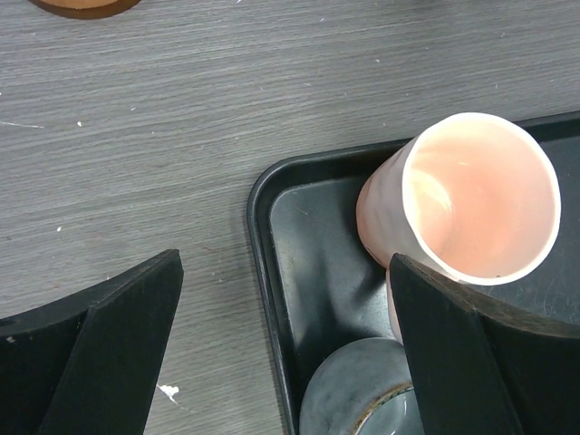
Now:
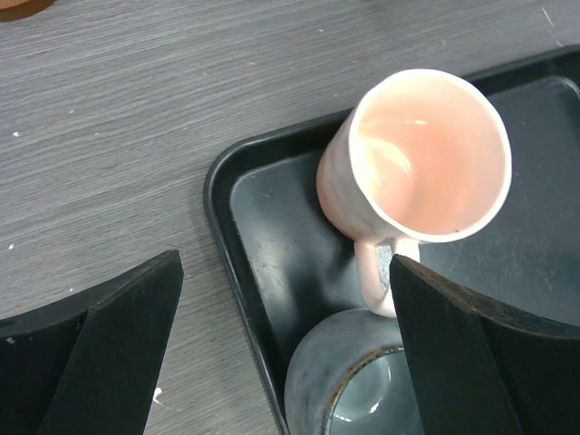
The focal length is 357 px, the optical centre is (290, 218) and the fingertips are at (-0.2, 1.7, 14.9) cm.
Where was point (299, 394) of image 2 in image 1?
[320, 416]
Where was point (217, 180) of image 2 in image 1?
[262, 192]
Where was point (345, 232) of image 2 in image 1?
[379, 259]
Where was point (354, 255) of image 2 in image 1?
[385, 283]
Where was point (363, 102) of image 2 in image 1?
[421, 137]
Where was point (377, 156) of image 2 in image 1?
[418, 189]
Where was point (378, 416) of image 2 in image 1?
out of view
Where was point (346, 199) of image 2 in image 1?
[390, 229]
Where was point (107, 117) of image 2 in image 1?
[164, 118]
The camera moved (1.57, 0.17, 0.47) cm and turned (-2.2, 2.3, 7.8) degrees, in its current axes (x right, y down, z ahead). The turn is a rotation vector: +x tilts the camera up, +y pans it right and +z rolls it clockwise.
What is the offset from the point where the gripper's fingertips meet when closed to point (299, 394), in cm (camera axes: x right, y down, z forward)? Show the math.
In image 1: (320, 416)
Lens distortion: small
With the camera's turn undone = (320, 416) rotated by (2.2, -2.3, -7.8) degrees = (330, 393)
Shift in x = 330 - 299 = 31 px
Pixels from centre = 330 - 290 = 40 px
Depth = (focal length * move right - pixels from centre * move ahead) / shift = (357 * 1.57 - 40 * 0.47) / 31 = (560.49 - 18.8) / 31 = 541.69 / 31 = 17.5 cm
Right of the camera = (x - centre x) * depth / focal length = (299 - 290) * 17.5 / 357 = 0.4 cm
Down from the camera = (y - centre y) * depth / focal length = (394 - 218) * 17.5 / 357 = 8.6 cm
From the fingertips = (right, down, depth) - fingertips = (0.4, 8.6, 17.5) - (-0.2, 1.7, 14.9) = (0.6, 6.9, 2.6) cm
Between the fingers? no
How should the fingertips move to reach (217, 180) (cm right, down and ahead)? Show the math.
In image 1: (262, 192)
Lens distortion: small
With the camera's turn undone = (262, 192) rotated by (2.2, -2.3, -7.8) degrees = (243, 183)
Shift in x = 243 - 217 = 26 px
Pixels from centre = 243 - 290 = -47 px
Depth = (focal length * move right - pixels from centre * move ahead) / shift = (357 * 1.57 - (-47) * 0.47) / 26 = (560.49 - (-22.09)) / 26 = 582.58 / 26 = 22.4 cm
Right of the camera = (x - centre x) * depth / focal length = (217 - 290) * 22.4 / 357 = -4.6 cm
Down from the camera = (y - centre y) * depth / focal length = (180 - 218) * 22.4 / 357 = -2.4 cm
From the fingertips = (right, down, depth) - fingertips = (-4.6, -2.4, 22.4) - (-0.2, 1.7, 14.9) = (-4.4, -4.1, 7.5) cm
Between the fingers? no
